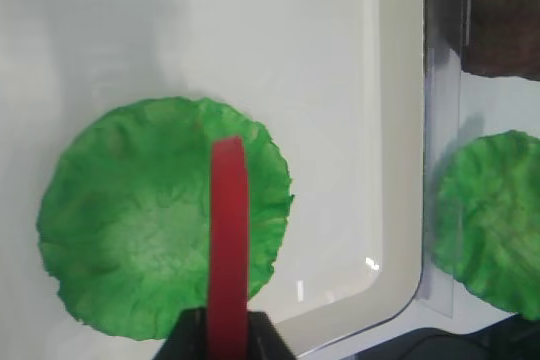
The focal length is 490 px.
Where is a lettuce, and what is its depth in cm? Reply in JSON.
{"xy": [141, 230], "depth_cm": 22.7}
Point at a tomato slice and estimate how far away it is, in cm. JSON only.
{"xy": [228, 240], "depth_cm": 9.9}
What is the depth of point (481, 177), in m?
0.301
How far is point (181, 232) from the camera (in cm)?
23.4
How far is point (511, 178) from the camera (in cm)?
28.6
